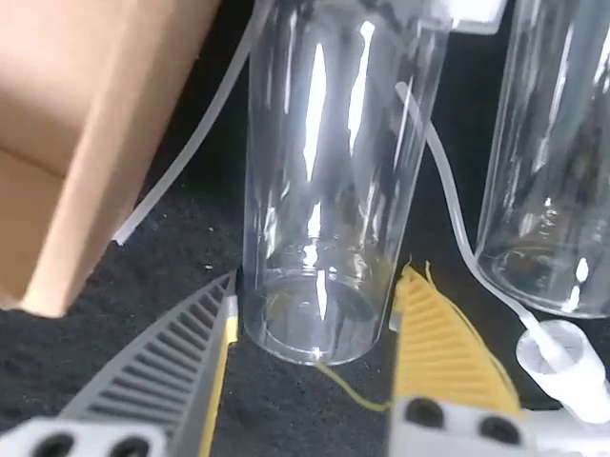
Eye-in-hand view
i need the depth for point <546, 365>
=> Somewhere near 16.4 cm.
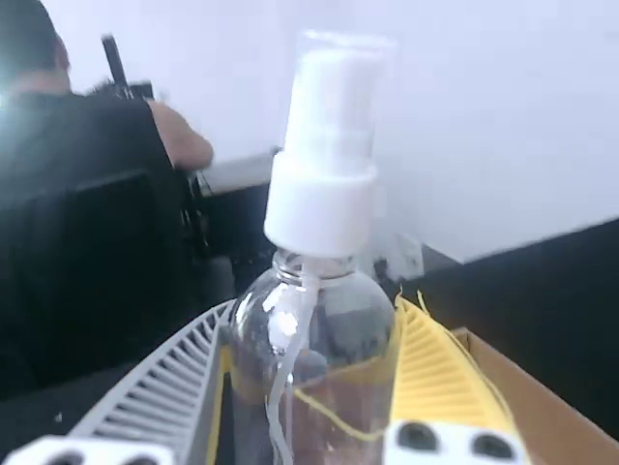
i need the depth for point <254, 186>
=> Somewhere near 155.5 cm.
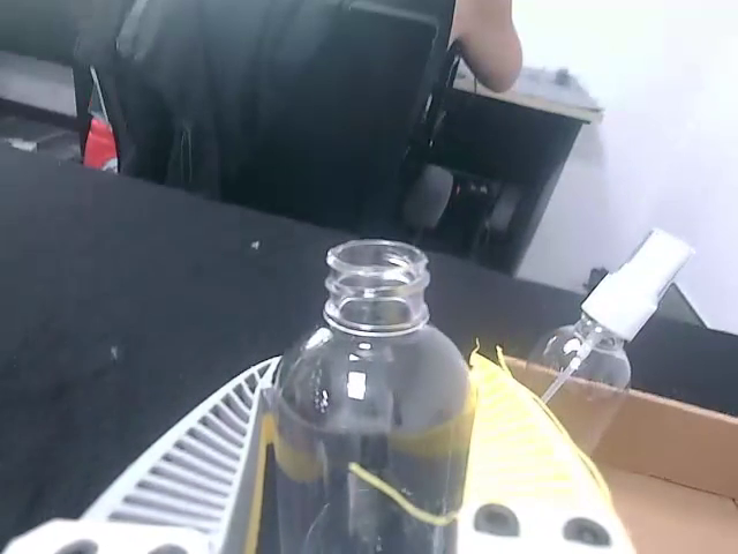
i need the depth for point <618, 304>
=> Somewhere near 19.9 cm.
